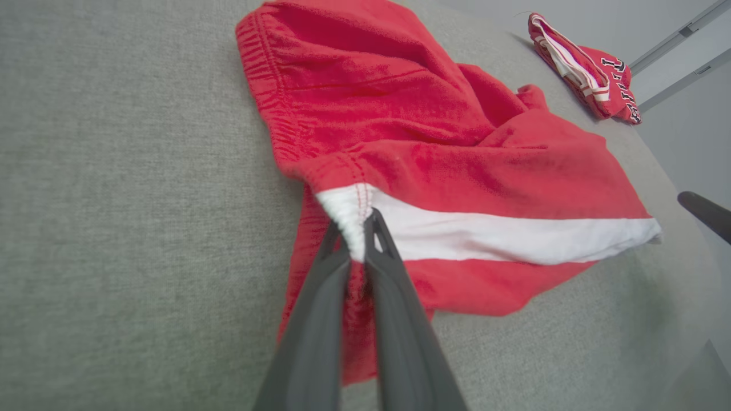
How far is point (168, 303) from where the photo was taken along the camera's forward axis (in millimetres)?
103

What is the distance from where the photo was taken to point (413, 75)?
6.22 inches

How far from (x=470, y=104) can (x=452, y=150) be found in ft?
0.15

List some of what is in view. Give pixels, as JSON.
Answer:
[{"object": "white band", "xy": [502, 230]}]

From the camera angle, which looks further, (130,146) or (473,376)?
(473,376)

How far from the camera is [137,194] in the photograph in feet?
0.37

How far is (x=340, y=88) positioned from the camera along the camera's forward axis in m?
0.16

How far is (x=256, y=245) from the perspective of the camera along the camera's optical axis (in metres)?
0.12

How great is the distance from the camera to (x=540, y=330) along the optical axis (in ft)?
0.57

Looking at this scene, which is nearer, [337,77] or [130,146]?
[130,146]

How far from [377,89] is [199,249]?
4.73 inches

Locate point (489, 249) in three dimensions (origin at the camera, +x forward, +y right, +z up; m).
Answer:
(0.139, 0.062, -0.026)

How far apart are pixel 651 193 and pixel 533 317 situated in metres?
0.32

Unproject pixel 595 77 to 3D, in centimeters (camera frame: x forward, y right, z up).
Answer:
(36.7, 31.4, 16.1)

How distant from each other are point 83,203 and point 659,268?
1.449 feet

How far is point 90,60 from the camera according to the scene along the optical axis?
0.13m

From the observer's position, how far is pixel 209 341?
0.10 metres

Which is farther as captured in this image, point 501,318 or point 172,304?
point 501,318
